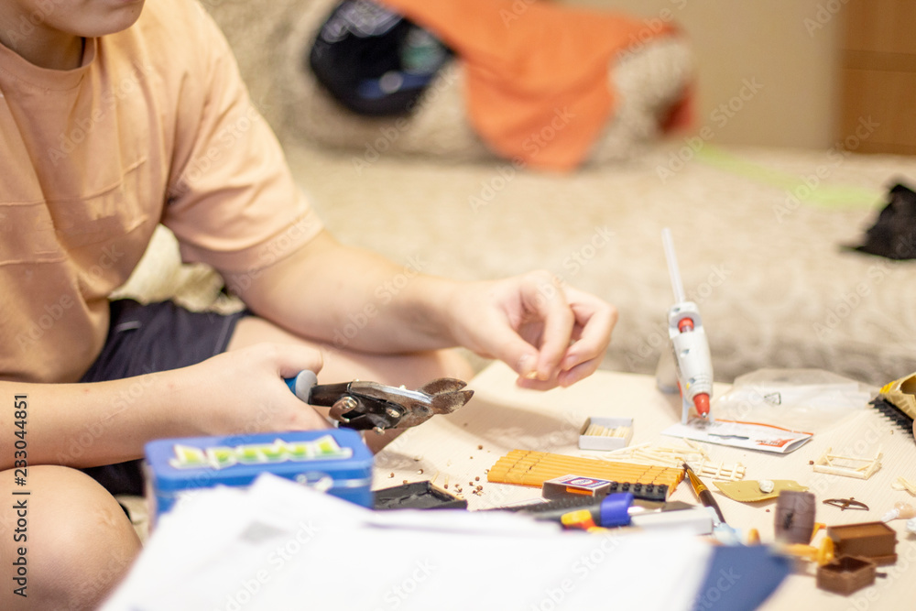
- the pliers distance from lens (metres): 1.11
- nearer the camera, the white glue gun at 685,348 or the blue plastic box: blue plastic box
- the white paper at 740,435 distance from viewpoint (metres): 1.26
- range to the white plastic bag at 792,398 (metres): 1.37
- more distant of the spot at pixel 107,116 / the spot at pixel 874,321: spot at pixel 874,321
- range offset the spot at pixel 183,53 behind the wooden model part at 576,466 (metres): 0.25
